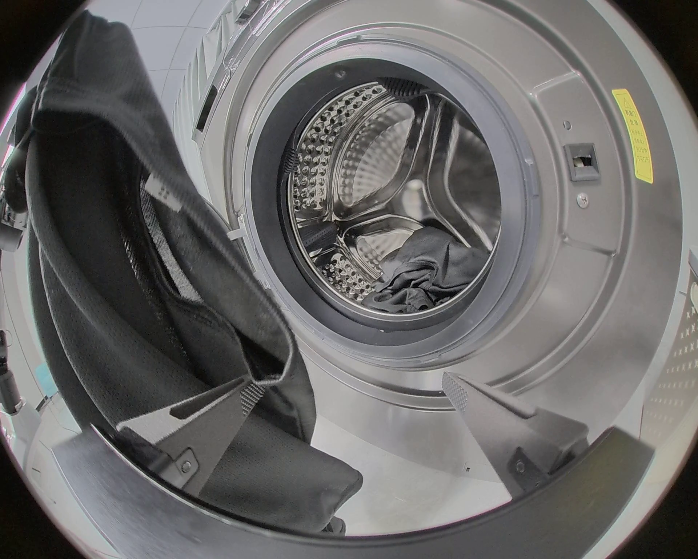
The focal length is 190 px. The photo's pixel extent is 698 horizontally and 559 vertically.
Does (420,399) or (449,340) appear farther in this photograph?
(420,399)

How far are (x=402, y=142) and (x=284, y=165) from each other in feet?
0.882

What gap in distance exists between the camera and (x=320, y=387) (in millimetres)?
339

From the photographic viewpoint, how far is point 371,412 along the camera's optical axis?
265 mm

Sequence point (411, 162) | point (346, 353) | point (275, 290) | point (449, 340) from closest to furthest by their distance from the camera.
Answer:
1. point (449, 340)
2. point (346, 353)
3. point (275, 290)
4. point (411, 162)

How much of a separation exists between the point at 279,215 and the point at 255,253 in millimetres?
73

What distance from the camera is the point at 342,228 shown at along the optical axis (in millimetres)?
543

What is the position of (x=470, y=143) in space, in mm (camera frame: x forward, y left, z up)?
(283, -238, 268)

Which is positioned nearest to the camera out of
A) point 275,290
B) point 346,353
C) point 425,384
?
point 425,384

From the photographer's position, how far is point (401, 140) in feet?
1.145

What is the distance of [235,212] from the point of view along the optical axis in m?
0.292

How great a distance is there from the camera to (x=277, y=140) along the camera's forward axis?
19.9 centimetres

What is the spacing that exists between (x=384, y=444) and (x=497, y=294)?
0.385m

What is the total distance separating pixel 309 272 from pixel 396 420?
0.901ft

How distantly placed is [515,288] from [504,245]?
0.029m

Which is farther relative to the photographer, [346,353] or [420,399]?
[346,353]

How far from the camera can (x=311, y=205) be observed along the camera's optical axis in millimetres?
482

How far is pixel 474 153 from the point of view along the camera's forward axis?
11.38 inches

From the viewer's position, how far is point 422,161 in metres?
0.331

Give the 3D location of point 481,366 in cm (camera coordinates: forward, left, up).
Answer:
(13.3, -11.3, -7.5)

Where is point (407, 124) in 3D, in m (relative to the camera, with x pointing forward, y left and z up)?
(0.332, -0.125, 0.337)

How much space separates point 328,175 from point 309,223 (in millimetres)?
141

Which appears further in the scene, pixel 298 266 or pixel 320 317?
pixel 298 266
